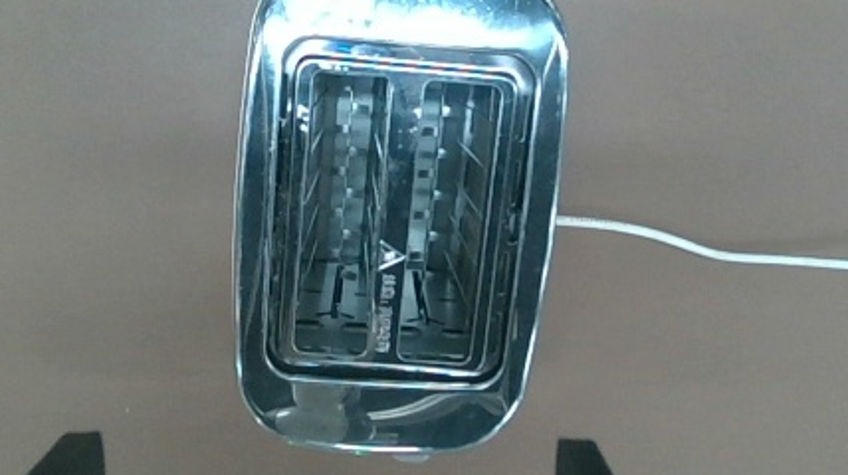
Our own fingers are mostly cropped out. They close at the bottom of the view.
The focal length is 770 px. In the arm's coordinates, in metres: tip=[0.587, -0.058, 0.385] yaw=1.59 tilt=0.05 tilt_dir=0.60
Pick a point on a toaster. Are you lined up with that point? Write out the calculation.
Toaster: at (393, 234)
Where the gripper would land: (351, 191)
Gap right in the picture ~ 0.021 m
Gap up in the picture ~ 0.000 m
Picture right, in the arm's axes = (cos(yaw), sin(yaw)) = (cos(1.59), sin(1.59)) = (-0.019, 1.000)
Picture up, in the arm's axes = (-sin(yaw), cos(yaw)) = (-1.000, -0.019)
Move = gap right * picture right + gap up * picture up = 0.021 * (-0.019, 1.000) + 0.000 * (-1.000, -0.019) = (0.000, 0.021) m
Target = tip + move = (0.587, -0.058) + (0.000, 0.021) = (0.587, -0.037) m
Length of the move = sqrt(0.000**2 + 0.021**2) = 0.021 m
Lined up (within 0.02 m)? 0.021 >= 0.02, so no
